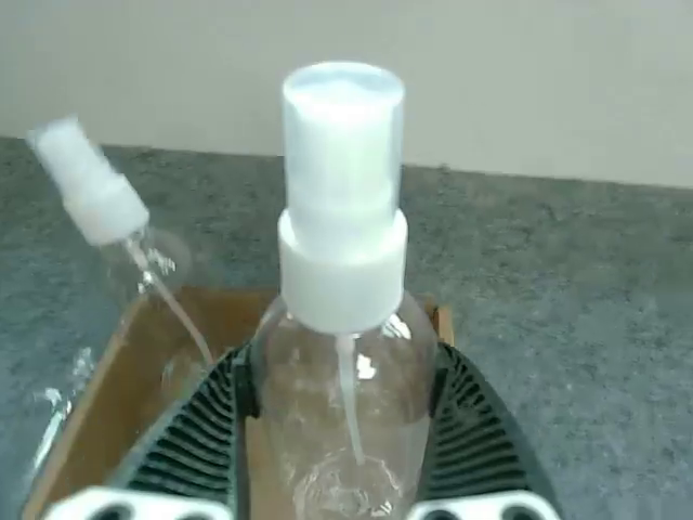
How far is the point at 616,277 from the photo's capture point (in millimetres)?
289

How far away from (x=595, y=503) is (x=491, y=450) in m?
0.155

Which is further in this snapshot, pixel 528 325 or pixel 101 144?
pixel 101 144

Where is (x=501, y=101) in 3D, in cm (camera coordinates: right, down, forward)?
(9.4, -10.4, 32.1)

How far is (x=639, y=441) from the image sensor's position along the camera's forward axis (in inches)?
8.77

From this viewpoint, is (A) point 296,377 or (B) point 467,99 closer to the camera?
(A) point 296,377

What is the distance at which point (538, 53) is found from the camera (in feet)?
0.972

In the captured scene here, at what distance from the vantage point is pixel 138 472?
0.249 feet

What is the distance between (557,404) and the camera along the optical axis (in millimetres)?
236

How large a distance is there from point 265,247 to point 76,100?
0.686ft

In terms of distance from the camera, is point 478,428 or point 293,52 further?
point 293,52

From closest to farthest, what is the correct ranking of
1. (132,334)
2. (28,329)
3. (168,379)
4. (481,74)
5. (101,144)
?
(132,334) → (168,379) → (28,329) → (481,74) → (101,144)

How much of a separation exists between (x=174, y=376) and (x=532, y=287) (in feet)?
0.666

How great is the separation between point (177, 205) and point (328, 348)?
284mm

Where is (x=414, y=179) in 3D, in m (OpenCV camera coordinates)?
(0.041, -0.059, 0.355)

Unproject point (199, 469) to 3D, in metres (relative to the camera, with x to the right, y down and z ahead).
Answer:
(-0.026, 0.034, 0.079)

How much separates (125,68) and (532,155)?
298 mm

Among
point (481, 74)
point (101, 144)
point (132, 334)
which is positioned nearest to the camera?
point (132, 334)

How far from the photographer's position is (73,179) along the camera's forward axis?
0.160m

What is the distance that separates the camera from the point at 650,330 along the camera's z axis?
26.3 cm

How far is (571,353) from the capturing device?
0.837ft

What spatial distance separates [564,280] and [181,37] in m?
0.294

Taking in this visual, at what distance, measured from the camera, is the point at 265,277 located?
0.297 m
